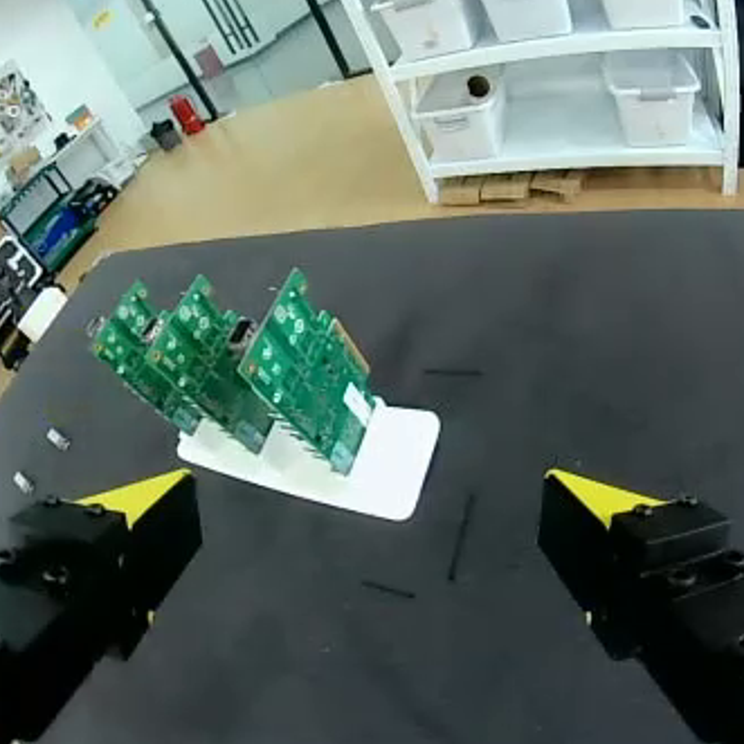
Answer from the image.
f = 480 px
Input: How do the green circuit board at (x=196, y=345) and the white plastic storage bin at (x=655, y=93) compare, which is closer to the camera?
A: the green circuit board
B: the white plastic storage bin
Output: A: the green circuit board
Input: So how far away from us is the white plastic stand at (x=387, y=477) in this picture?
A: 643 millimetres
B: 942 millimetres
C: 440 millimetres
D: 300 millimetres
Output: D: 300 millimetres
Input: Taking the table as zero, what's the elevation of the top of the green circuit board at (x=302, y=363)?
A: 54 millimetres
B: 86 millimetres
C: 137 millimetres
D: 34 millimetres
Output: C: 137 millimetres
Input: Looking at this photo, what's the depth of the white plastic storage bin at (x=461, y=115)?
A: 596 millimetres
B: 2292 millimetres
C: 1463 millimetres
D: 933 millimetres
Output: C: 1463 millimetres
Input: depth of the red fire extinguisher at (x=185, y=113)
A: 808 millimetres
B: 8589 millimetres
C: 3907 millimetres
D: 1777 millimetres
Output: C: 3907 millimetres
